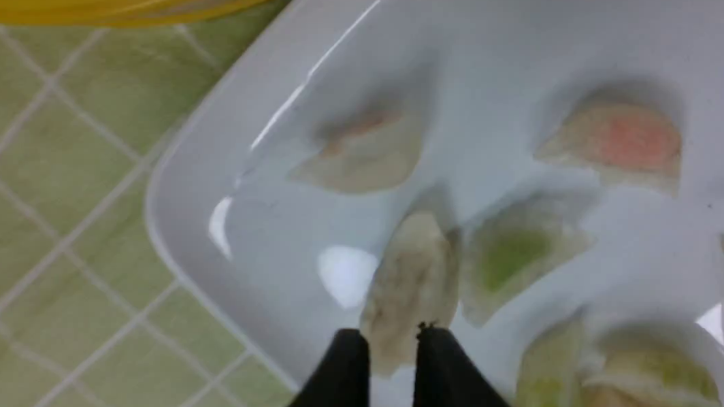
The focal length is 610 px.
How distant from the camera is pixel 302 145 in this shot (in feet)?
0.679

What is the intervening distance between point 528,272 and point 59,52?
0.176 m

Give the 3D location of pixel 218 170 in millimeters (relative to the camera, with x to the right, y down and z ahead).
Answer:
(-47, -11, 205)

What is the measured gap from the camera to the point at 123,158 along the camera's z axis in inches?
8.74

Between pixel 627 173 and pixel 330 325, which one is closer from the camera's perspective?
pixel 627 173

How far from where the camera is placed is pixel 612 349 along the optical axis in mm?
223

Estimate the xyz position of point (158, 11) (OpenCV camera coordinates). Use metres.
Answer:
(-0.058, -0.055, 0.181)

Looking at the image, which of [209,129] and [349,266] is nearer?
[209,129]

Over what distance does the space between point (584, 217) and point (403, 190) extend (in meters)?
0.063

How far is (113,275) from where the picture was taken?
9.34 inches

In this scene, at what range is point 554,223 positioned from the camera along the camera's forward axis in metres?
0.210

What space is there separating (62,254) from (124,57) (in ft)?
0.265

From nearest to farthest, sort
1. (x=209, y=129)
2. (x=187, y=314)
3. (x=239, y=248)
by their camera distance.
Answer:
(x=209, y=129) → (x=239, y=248) → (x=187, y=314)

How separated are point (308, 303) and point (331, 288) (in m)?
0.011

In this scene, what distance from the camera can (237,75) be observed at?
187 mm

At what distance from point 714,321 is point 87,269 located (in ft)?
0.766

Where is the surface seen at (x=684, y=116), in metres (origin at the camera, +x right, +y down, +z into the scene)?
(0.104, -0.028, 0.197)

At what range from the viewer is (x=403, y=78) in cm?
19.8

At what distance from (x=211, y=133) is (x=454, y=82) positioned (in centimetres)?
7.9

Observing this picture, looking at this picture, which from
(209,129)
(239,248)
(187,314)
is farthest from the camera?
(187,314)

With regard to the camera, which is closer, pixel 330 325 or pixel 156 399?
pixel 330 325

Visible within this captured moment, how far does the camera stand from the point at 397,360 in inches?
8.03

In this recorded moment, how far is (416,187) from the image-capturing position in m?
0.210
